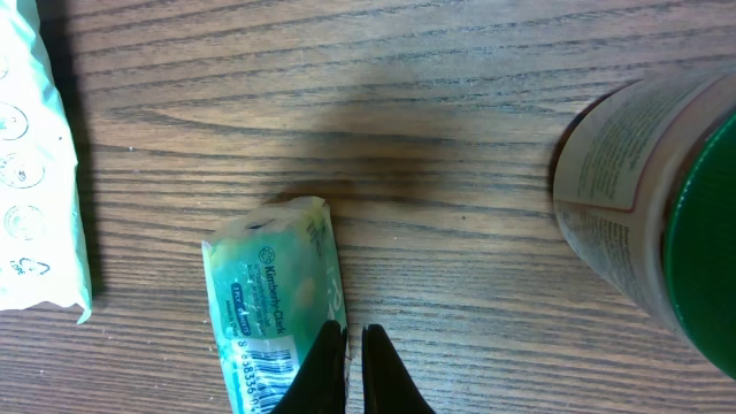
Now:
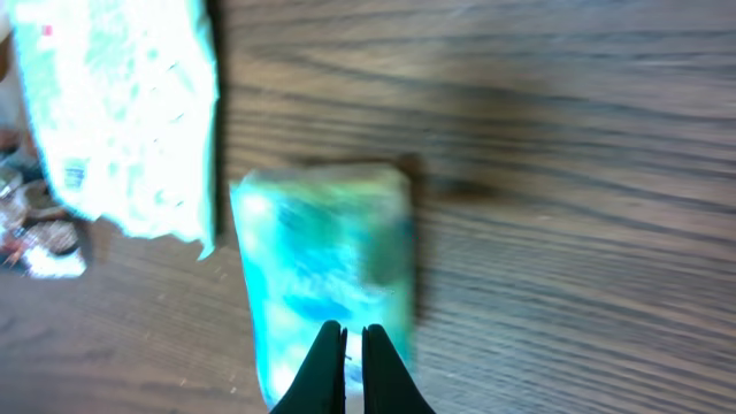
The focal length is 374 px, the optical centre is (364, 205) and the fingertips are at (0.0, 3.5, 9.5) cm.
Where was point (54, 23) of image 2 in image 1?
out of view
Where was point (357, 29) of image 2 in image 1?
[209, 88]
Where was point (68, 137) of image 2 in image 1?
out of view
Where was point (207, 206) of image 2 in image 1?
[80, 268]
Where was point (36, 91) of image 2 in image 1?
out of view
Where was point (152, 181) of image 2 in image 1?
[9, 252]
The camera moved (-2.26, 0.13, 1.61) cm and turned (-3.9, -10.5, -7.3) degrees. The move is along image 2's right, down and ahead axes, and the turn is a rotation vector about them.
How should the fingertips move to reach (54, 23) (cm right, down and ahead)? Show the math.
In image 1: out of view, so can't triangulate
Depth ≈ 12.9 cm
Right of the camera = (x - centre x) · depth / focal length = (54 - 364) · 12.9 / 374 = -10.7 cm
Down from the camera = (y - centre y) · depth / focal length = (23 - 205) · 12.9 / 374 = -6.3 cm
From the fingertips = (right, down, depth) - fingertips = (-10.7, -6.3, 12.9) - (0.0, 3.5, 9.5) = (-10.7, -9.8, 3.4) cm
Is that point where the fingertips would close? no
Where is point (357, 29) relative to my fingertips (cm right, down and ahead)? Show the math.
In image 1: (209, 88)
Lens distortion: small
Without the rotation = (209, 88) rotated by (3.9, 10.5, 7.3) degrees = (298, 52)
Shift in x = 298 - 357 = -59 px
Pixels from centre = 298 - 364 = -66 px
Depth = (focal length · move right - pixels from centre · move ahead) / shift = (374 · (-2.26) - (-66) · 1.61) / (-59) = (-845.24 - (-106.26)) / (-59) = -738.98 / (-59) = 12.5 cm
Right of the camera = (x - centre x) · depth / focal length = (357 - 364) · 12.5 / 374 = -0.2 cm
Down from the camera = (y - centre y) · depth / focal length = (29 - 205) · 12.5 / 374 = -5.9 cm
From the fingertips = (right, down, depth) - fingertips = (-0.2, -5.9, 12.5) - (0.0, 3.5, 9.5) = (-0.2, -9.4, 3.0) cm
Is that point where the fingertips would close? no
